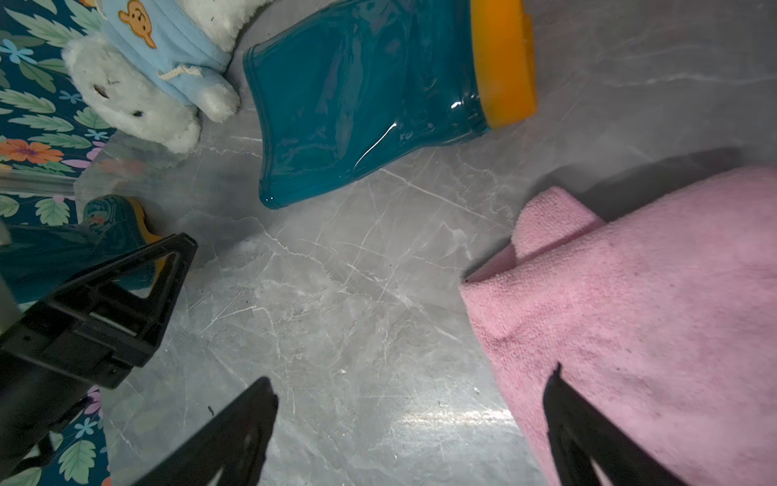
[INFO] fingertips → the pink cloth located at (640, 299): 15.1cm
